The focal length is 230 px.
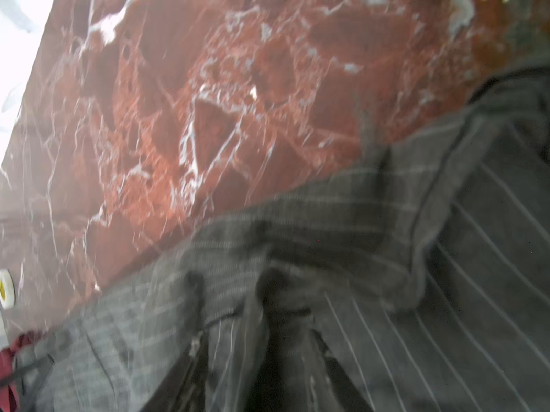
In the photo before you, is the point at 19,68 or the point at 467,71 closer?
the point at 467,71

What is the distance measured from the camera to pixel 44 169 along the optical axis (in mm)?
280

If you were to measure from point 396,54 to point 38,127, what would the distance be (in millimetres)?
405

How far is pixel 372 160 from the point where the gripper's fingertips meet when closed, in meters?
0.087

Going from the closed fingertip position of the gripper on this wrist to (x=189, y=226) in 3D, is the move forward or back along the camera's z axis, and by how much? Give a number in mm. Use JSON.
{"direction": "forward", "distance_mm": 72}

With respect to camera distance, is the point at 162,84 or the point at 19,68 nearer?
the point at 162,84

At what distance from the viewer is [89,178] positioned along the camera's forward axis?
0.227 meters

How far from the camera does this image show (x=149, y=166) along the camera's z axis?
0.181m

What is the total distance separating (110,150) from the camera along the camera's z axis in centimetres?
20.5

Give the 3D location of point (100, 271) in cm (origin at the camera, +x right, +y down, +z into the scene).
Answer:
(-19.1, 6.7, 23.5)

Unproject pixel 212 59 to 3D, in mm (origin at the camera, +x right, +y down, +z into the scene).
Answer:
(-40, -87, 143)

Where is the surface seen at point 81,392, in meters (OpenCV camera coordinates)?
(-0.227, 0.206, 0.248)

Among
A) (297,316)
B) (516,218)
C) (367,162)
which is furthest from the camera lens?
(297,316)

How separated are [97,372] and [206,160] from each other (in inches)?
9.95

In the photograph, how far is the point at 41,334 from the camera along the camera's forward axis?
0.351m

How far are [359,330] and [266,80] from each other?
129 millimetres

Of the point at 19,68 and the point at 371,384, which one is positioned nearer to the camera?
the point at 371,384

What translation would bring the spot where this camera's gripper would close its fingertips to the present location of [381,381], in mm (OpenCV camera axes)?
(57, 21, 13)

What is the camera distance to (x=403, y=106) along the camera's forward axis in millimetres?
103

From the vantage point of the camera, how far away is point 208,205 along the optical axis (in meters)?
0.156

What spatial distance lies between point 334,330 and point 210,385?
87 mm

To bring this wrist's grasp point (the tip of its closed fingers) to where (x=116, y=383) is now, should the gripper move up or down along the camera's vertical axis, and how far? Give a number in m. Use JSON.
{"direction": "down", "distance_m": 0.113}

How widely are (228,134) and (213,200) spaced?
1.63 inches

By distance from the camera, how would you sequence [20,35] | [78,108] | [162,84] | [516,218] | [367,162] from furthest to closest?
1. [20,35]
2. [78,108]
3. [162,84]
4. [367,162]
5. [516,218]

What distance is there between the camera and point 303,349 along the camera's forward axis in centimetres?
12.7

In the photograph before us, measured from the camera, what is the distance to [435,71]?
9.7cm
